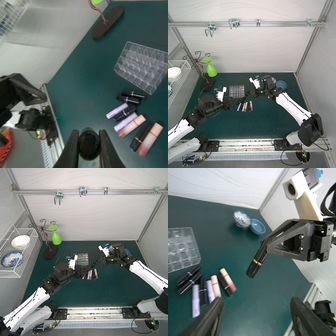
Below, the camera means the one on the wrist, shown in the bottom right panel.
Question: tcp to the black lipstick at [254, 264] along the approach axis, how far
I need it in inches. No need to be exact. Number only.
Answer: 3

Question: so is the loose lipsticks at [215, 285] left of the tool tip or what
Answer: Yes

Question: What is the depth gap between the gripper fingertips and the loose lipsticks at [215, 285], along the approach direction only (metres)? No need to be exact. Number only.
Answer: 0.17

